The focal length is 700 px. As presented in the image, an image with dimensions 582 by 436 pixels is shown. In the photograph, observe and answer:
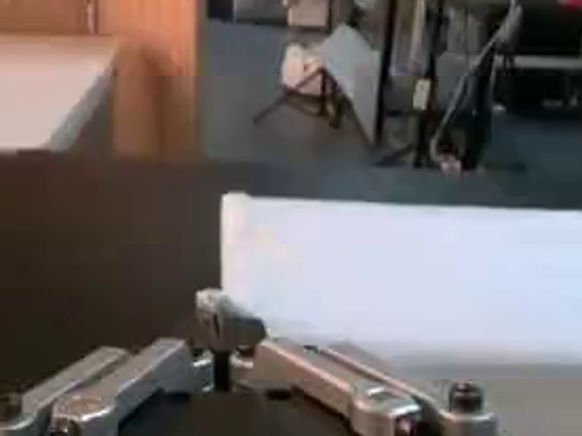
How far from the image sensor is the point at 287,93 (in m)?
3.783

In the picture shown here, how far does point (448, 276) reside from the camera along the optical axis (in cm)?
44.4

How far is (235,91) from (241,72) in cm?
51.7

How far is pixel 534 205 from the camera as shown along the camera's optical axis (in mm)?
560

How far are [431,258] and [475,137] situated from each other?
2.033m

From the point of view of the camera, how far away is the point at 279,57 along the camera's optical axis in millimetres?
5044

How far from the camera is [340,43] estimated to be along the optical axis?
11.252ft

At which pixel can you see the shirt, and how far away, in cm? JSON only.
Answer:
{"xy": [524, 289], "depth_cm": 43.8}

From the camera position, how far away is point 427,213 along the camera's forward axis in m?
0.526

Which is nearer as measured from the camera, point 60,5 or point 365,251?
point 365,251

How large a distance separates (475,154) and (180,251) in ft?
6.946

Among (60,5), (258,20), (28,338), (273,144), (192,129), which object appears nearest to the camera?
(28,338)

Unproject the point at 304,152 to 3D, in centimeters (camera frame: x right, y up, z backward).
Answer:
(5.3, 29.6, -316.0)

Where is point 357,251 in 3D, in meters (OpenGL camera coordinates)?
(0.040, -0.021, -0.460)

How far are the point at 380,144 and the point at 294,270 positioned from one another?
2.957 meters

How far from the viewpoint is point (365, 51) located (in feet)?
11.420

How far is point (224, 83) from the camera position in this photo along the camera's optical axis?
4.242 m
